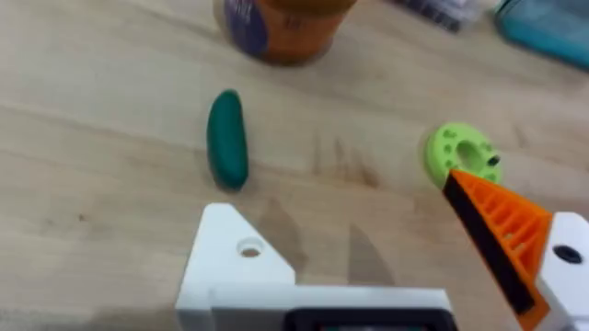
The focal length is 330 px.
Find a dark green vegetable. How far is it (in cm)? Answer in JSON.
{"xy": [225, 128], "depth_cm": 27.9}
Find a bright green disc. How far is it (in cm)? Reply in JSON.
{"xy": [458, 148], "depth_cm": 39.1}
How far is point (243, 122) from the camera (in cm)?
32.2
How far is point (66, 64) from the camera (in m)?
0.289
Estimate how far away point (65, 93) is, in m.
0.280
